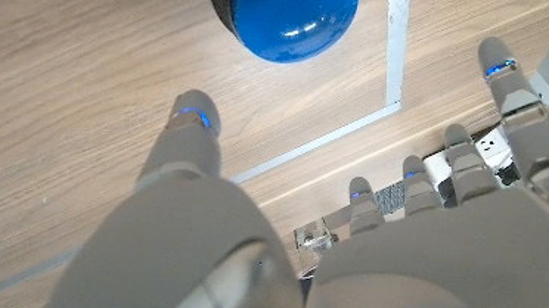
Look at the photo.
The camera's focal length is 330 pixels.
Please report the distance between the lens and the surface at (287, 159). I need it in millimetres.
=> 388
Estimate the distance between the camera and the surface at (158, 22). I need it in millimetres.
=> 203
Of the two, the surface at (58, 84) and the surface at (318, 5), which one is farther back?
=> surface at (58, 84)
